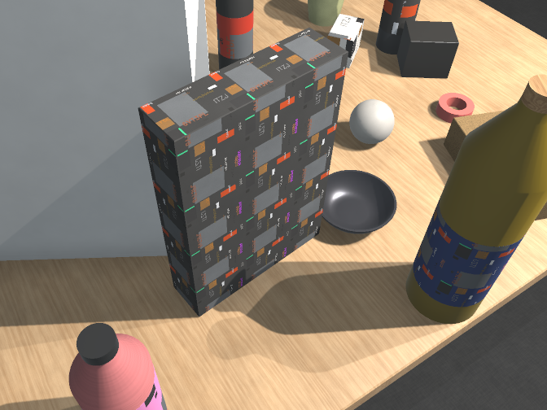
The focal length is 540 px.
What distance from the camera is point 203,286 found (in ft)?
1.97

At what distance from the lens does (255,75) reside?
0.48m

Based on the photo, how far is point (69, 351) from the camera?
1.980 ft

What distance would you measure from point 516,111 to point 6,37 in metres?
0.43

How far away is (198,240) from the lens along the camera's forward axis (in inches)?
20.98

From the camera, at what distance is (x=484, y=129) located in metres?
0.48

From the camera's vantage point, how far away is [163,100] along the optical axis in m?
0.45

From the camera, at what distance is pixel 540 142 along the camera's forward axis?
17.76 inches

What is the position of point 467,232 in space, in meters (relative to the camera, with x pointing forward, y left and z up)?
(0.524, -0.185, -0.026)

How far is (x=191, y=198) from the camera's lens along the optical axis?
483 mm

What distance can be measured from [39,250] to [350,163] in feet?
1.47

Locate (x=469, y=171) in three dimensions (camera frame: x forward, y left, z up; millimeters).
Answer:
(487, -174, 30)

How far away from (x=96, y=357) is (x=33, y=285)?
30.0cm

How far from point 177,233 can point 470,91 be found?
0.63 m

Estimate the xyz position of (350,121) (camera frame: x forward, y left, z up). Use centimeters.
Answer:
(81.8, -11.5, 12.5)

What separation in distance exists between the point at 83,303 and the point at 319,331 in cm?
28.3

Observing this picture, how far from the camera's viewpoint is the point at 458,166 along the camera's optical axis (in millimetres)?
505
